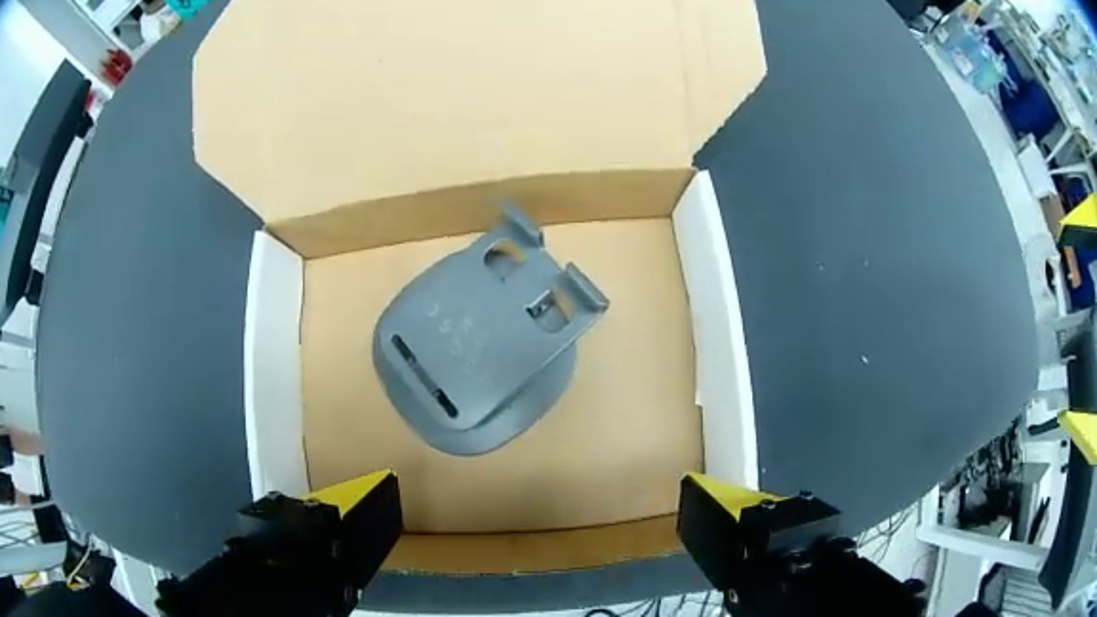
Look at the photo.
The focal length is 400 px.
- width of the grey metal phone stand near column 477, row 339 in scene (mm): 90
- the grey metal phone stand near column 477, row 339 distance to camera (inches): 6.0
